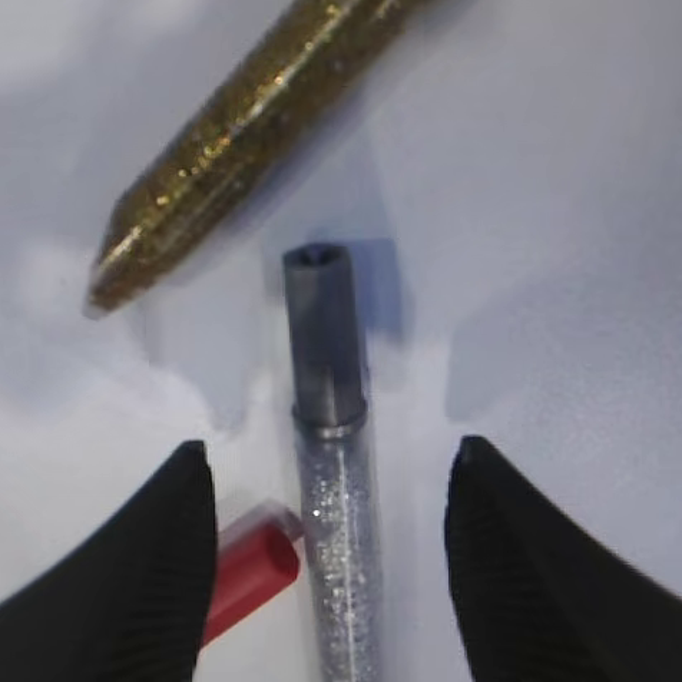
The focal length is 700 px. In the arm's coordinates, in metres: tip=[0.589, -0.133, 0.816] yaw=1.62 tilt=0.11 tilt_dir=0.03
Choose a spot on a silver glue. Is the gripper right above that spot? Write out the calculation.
Silver glue: pixel (335, 496)
Where the gripper would land: (328, 444)
Error right in the picture ≈ 0.001 m
Error up in the picture ≈ -0.013 m
Picture right, in the arm's axes = (cos(yaw), sin(yaw)) = (cos(1.62), sin(1.62)) = (-0.049, 0.999)
Picture up, in the arm's axes = (-sin(yaw), cos(yaw)) = (-0.999, -0.049)
Move = error right × picture right + error up × picture up = 0.001 × (-0.049, 0.999) + (-0.013) × (-0.999, -0.049) = (0.013, 0.002) m
Target = tip + move = (0.589, -0.133) + (0.013, 0.002) = (0.602, -0.131) m
Length of the move = √(0.013² + 0.002²) = 0.013 m
Lined up (within 0.02 m)? 0.013 < 0.02, so yes
